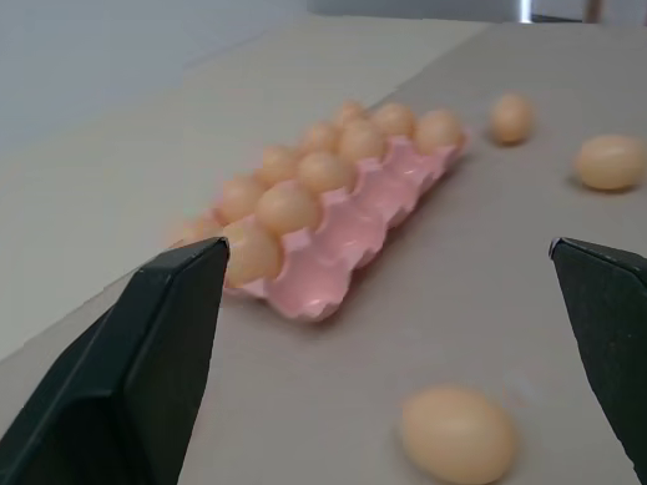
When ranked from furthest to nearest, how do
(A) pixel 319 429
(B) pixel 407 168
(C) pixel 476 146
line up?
(C) pixel 476 146 → (B) pixel 407 168 → (A) pixel 319 429

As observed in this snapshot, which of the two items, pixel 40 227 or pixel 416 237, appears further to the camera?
pixel 40 227

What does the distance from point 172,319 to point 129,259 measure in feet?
1.08

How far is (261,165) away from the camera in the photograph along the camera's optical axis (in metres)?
0.37

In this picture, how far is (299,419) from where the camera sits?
23.8 cm

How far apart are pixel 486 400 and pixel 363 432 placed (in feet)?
0.20

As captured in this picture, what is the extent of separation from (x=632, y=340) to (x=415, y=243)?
25.8 cm

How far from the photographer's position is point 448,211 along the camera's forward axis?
1.167ft

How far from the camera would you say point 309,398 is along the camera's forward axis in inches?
9.73

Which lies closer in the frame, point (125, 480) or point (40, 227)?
point (125, 480)

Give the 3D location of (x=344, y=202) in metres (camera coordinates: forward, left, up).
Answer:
(0.322, -0.014, 0.026)

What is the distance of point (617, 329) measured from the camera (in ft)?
0.26

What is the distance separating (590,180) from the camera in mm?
336

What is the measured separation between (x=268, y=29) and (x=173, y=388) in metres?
0.90

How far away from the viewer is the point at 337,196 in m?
0.33

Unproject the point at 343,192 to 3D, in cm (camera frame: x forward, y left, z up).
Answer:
(32.9, -1.4, 3.3)

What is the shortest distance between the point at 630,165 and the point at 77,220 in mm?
444

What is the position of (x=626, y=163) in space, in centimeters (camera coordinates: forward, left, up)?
(32.0, -20.5, 5.3)

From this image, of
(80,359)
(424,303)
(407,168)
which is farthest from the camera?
(407,168)

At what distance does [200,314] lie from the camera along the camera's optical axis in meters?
0.09

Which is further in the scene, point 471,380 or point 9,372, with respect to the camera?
point 9,372

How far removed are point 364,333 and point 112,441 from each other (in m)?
0.22

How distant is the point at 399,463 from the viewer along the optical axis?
0.692ft
